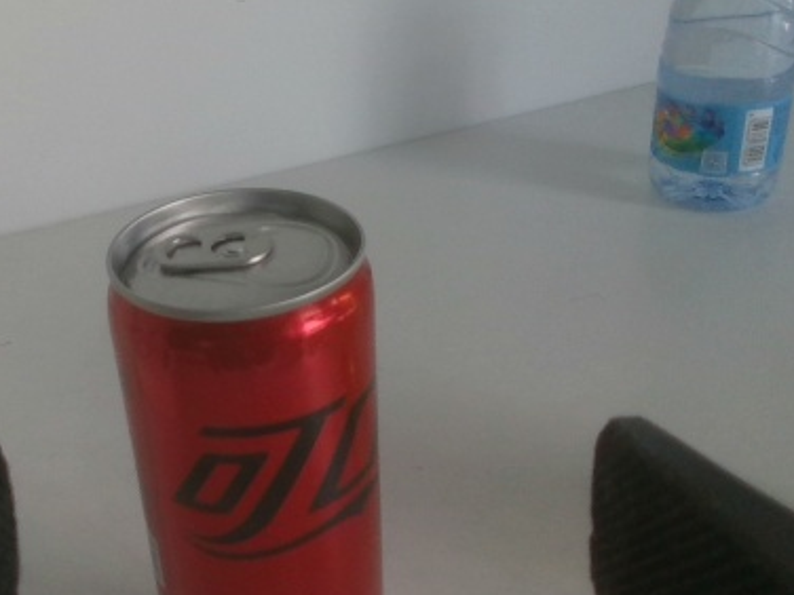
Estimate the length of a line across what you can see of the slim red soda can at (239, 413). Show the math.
Physical size ≈ 5.4 cm
Endpoints: (128, 417), (375, 410)
Size in pixels = sqrt((375 - 128)^2 + (417 - 410)^2) = 247 px
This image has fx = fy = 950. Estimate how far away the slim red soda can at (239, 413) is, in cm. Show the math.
Distance from the camera = focal length * physical size / size in pixels = 950 * 5.4 / 247 = 20.8 cm
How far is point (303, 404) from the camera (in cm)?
18.8
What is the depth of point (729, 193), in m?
0.498
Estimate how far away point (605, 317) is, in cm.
43.2
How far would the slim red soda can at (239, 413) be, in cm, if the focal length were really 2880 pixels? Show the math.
Distance from the camera = focal length * physical size / size in pixels = 2880 * 5.4 / 247 = 63.0 cm
